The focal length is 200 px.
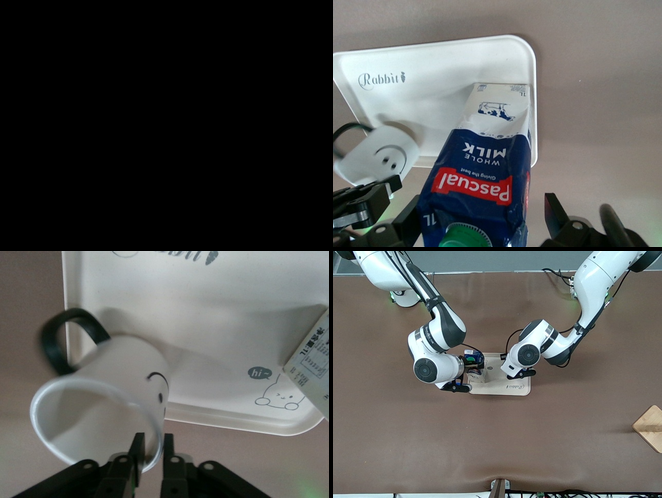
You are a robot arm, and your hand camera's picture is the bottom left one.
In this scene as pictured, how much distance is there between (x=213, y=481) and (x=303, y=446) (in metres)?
0.269

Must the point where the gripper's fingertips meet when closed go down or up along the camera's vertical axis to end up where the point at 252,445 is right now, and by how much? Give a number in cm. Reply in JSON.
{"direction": "down", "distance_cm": 3.8}

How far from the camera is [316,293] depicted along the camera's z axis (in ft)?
0.562

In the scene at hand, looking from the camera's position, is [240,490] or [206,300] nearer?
[240,490]

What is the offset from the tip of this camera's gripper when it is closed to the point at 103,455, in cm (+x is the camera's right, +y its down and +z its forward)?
(-4.5, 0.7, 1.1)

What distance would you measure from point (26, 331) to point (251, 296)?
212mm

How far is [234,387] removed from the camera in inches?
9.07

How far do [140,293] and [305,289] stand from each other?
0.142 m

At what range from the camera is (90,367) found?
0.435ft

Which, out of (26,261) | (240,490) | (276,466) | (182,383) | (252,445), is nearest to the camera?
(240,490)

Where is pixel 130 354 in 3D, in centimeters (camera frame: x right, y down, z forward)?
(-2.9, -1.8, 16.1)

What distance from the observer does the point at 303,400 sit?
0.241m

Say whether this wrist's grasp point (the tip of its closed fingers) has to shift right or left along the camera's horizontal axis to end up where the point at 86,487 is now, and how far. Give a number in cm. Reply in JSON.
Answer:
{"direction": "left", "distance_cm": 3.2}

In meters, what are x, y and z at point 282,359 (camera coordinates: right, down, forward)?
(0.122, -0.018, 0.208)

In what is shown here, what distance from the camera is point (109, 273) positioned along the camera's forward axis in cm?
16.2

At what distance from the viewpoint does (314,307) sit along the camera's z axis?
17.8cm

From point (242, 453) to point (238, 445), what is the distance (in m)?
0.021

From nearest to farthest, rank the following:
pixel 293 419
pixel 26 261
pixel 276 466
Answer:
pixel 26 261 < pixel 293 419 < pixel 276 466

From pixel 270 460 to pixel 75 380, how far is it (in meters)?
0.320

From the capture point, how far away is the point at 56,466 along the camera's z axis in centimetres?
31.9

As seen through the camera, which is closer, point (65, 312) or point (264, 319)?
point (65, 312)

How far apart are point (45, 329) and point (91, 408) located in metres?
0.096

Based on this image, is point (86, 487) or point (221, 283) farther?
point (221, 283)

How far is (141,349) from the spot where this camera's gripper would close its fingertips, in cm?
8.8

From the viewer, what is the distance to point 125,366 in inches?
5.68

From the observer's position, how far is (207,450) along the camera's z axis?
11.67 inches

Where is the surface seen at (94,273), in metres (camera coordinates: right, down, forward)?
(-0.059, -0.084, 0.162)
